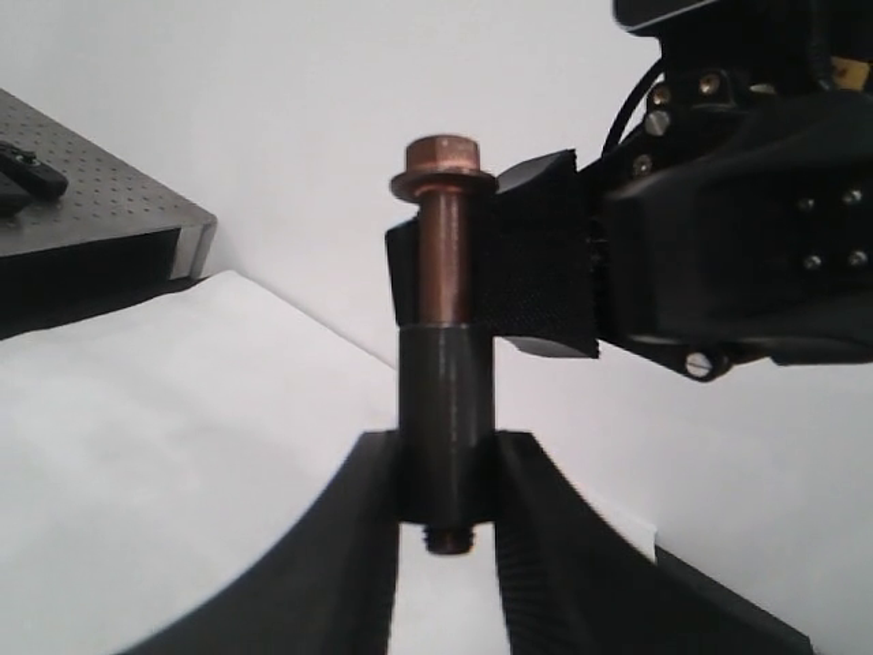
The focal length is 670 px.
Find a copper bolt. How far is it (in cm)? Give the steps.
Location: (441, 178)
Endpoints: (444, 135), (444, 324)
Size in pixels = 324 - 135 = 189 px
Actual size: about 3.5 cm
Depth = focal length * actual size / size in pixels = 670 * 3.5 / 189 = 12.4 cm
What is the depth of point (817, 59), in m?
0.148
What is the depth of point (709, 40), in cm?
16.7
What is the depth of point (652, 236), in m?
0.137
